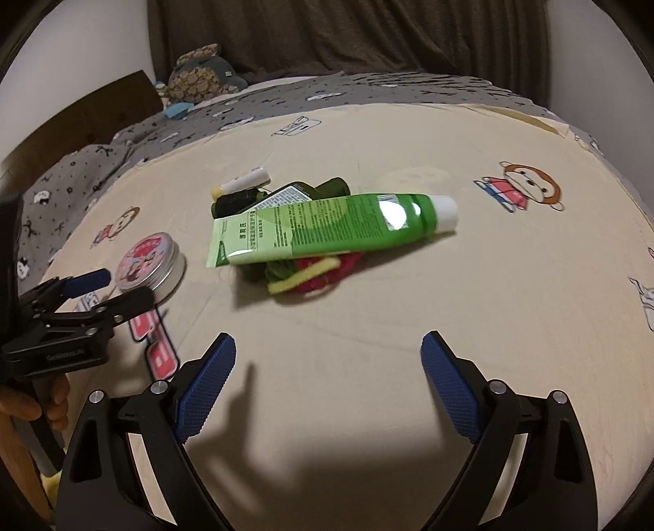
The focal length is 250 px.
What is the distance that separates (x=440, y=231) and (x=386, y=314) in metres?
0.07

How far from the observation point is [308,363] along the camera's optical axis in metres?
0.13

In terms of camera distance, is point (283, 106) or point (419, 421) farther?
point (283, 106)

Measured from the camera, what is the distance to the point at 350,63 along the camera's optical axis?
1017 millimetres

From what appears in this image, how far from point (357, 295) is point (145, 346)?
16.1 cm

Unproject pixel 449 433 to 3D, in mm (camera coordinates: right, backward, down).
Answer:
(57, -88, 76)

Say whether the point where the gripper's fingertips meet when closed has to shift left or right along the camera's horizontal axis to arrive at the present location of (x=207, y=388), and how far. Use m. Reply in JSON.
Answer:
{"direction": "left", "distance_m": 0.045}

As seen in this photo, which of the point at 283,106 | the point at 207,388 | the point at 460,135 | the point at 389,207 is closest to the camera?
the point at 207,388

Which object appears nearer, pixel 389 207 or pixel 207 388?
pixel 207 388

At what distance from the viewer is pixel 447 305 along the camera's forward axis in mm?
133

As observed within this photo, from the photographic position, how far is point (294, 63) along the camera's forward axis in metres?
1.09

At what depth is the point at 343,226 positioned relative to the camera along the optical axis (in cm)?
15.4

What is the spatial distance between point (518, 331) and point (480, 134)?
308 mm

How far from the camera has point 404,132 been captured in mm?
300

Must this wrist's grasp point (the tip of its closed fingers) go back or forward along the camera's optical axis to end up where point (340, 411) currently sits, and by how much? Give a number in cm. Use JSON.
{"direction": "back", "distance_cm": 2.2}

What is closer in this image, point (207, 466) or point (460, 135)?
point (207, 466)

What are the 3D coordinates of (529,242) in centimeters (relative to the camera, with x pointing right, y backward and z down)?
(16.0, -15.0, -2.1)

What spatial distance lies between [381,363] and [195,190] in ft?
1.04

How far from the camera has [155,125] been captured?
0.87 m

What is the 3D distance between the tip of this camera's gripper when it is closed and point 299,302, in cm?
3.4

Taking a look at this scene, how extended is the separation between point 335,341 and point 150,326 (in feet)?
0.48

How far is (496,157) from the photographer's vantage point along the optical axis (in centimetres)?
23.6

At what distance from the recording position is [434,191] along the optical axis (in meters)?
0.20

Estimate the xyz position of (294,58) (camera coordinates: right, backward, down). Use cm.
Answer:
(-18.2, -106.9, -121.1)

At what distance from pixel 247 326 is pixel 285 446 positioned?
3.02 inches

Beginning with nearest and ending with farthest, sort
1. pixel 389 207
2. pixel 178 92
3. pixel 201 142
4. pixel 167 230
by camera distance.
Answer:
pixel 389 207
pixel 167 230
pixel 201 142
pixel 178 92

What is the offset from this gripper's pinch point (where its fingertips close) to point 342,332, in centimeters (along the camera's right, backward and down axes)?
(0.8, -0.6, -0.1)
